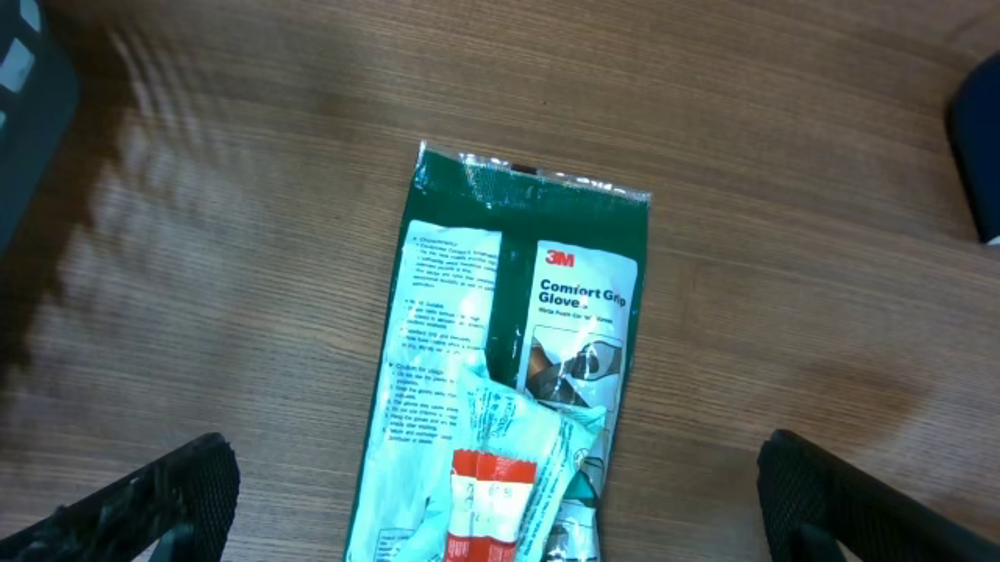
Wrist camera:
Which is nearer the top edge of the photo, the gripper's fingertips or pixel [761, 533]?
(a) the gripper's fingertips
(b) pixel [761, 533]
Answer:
a
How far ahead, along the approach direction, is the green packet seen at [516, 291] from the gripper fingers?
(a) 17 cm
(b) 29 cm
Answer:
a
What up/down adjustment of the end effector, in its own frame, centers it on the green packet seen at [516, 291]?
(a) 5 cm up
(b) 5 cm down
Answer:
b
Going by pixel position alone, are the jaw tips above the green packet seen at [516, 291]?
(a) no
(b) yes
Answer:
a
